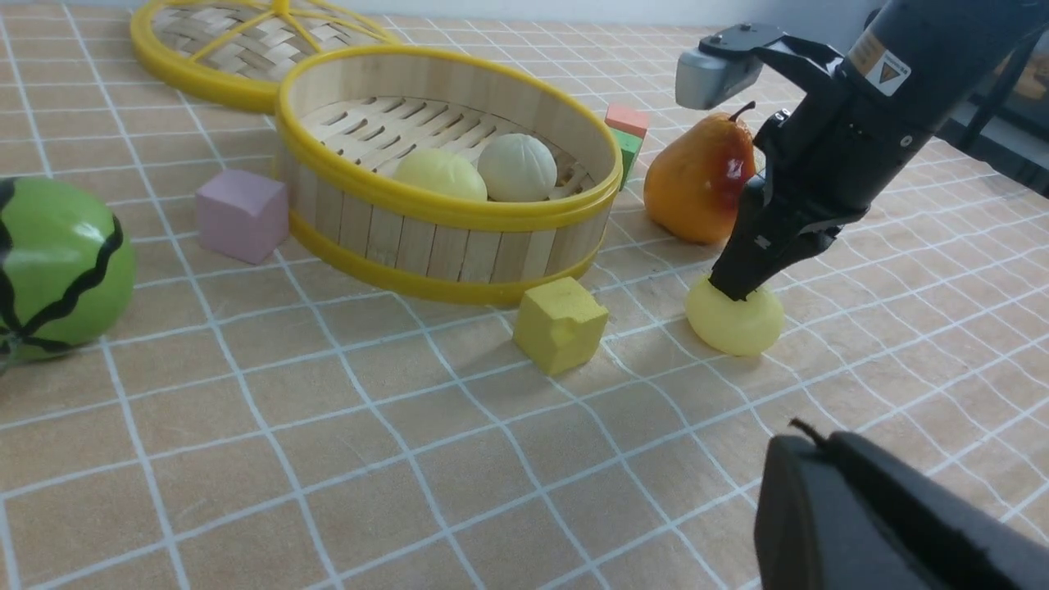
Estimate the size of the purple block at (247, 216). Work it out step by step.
Actual span ≈ 5.1 cm
Edge pixels: (196, 200), (287, 230)
Span in the image = √((287 − 196)² + (230 − 200)²) = 96 px
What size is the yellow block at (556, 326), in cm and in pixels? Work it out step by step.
Actual span ≈ 4.8 cm
Edge pixels: (528, 355), (589, 293)
Span in the image = √((589 − 528)² + (355 − 293)²) = 87 px
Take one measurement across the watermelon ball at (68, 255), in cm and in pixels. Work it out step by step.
Actual span ≈ 7.0 cm
Edge pixels: (68, 183), (68, 351)
Span in the image = 351 − 183 = 168 px
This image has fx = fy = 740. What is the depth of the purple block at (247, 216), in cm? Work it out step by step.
Depth = focal length × actual span ÷ span in the image = 740 × 5.1 ÷ 96 = 39.3 cm
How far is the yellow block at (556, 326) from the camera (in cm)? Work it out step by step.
Depth = focal length × actual span ÷ span in the image = 740 × 4.8 ÷ 87 = 40.8 cm
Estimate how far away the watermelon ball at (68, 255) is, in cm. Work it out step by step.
Depth = focal length × actual span ÷ span in the image = 740 × 7.0 ÷ 168 = 30.8 cm
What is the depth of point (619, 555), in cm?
31.6
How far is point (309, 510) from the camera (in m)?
0.296
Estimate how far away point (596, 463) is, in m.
0.356
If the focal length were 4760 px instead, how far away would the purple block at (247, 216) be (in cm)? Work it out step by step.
Depth = focal length × actual span ÷ span in the image = 4760 × 5.1 ÷ 96 = 252.9 cm
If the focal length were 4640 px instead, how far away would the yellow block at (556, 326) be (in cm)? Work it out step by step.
Depth = focal length × actual span ÷ span in the image = 4640 × 4.8 ÷ 87 = 256.0 cm
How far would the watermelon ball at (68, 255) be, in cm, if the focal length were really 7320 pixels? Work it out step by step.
Depth = focal length × actual span ÷ span in the image = 7320 × 7.0 ÷ 168 = 305.0 cm
